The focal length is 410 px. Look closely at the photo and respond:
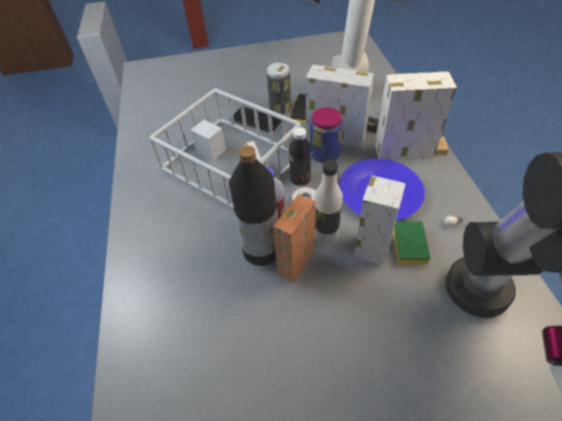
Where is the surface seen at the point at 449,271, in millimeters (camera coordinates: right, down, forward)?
(358, 129, 878)

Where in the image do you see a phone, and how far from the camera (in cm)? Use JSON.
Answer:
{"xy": [250, 119], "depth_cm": 127.9}

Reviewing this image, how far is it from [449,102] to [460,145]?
141.4 centimetres

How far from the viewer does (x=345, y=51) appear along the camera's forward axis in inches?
46.98

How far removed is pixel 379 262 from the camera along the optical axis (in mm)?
928

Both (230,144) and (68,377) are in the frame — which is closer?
(230,144)

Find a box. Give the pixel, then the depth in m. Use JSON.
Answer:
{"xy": [208, 139], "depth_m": 1.121}

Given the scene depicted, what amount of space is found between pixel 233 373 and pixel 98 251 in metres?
1.375

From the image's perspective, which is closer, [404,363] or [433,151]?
[404,363]

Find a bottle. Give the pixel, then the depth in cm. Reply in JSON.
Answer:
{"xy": [328, 205], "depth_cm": 86.8}

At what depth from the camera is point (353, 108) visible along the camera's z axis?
3.591ft

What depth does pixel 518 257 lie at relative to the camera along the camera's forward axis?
68.9 cm

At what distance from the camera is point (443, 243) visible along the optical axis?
0.961 metres

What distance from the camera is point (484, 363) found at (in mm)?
785

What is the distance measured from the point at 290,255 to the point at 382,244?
0.658 ft

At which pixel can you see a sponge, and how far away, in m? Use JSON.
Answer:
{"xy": [411, 242], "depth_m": 0.937}

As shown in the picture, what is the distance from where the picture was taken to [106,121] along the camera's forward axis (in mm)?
2573

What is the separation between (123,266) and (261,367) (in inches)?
15.89

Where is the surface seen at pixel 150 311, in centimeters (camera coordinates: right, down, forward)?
(-27.7, 21.4, 88.9)

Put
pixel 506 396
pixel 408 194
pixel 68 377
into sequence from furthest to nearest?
pixel 68 377
pixel 408 194
pixel 506 396

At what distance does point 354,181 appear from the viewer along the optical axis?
3.581ft
